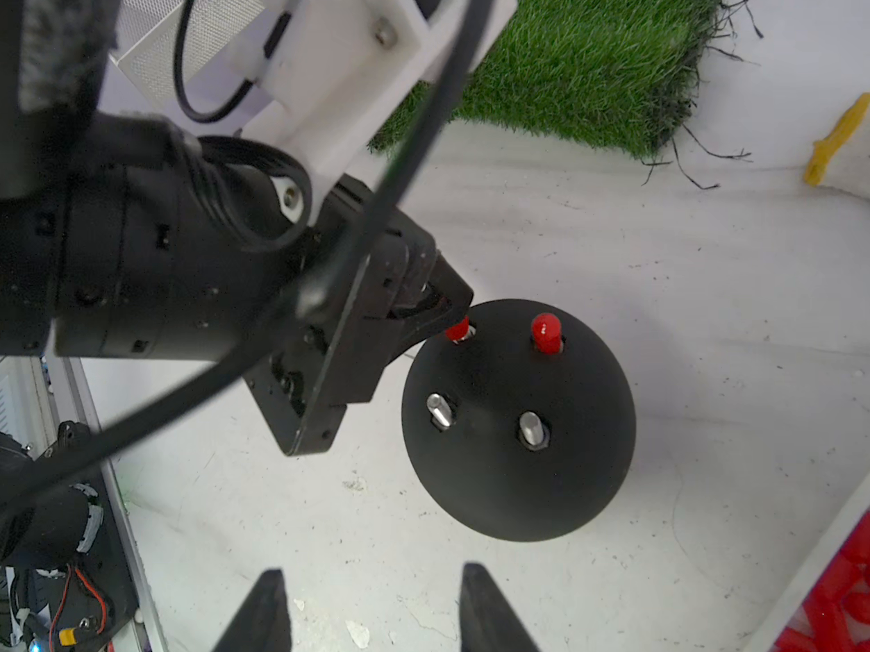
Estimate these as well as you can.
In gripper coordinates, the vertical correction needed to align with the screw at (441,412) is 0.040 metres down.
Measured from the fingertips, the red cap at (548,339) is 0.138 metres away.
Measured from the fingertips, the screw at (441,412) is 0.123 metres away.
